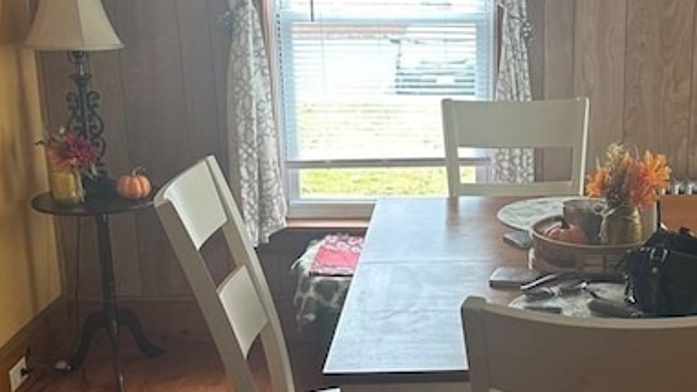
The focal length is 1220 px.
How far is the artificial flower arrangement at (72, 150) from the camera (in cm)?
375.4
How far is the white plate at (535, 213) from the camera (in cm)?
291.0
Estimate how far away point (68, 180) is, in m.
3.764
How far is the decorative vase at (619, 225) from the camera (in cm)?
244.3
